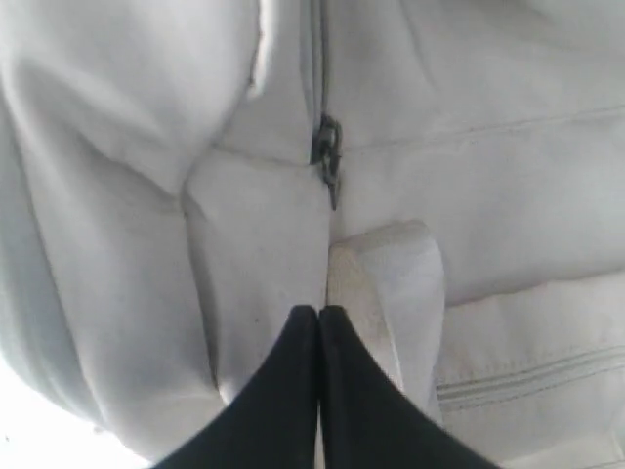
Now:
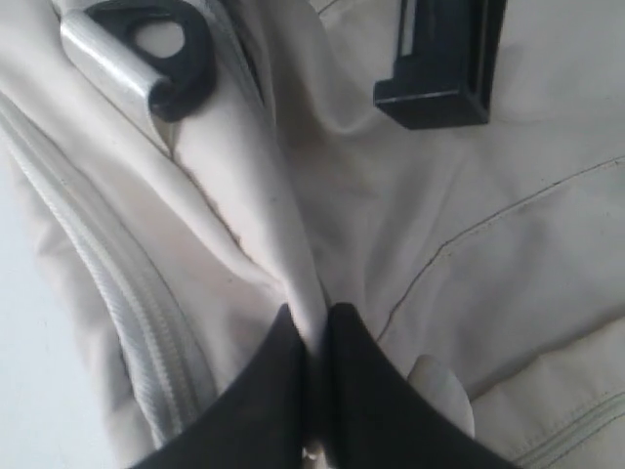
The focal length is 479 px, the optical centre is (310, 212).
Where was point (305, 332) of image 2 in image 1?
moved
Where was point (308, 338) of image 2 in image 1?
moved
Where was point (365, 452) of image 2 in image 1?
on the gripper
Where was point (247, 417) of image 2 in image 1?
on the gripper
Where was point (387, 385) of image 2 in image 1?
on the gripper
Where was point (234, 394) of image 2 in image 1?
on the gripper
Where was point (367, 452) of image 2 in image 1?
on the gripper
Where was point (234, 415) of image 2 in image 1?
on the gripper
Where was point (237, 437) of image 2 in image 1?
on the gripper
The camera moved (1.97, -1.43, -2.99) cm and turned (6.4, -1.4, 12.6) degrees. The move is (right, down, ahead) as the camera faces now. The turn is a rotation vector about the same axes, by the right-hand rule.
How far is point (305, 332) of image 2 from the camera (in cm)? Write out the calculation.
Same point in image 1: it moved, so can't triangulate
Depth by eye ≈ 10.0 cm
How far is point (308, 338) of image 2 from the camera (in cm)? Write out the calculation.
Same point in image 1: it moved, so can't triangulate
Depth by eye ≈ 9.9 cm
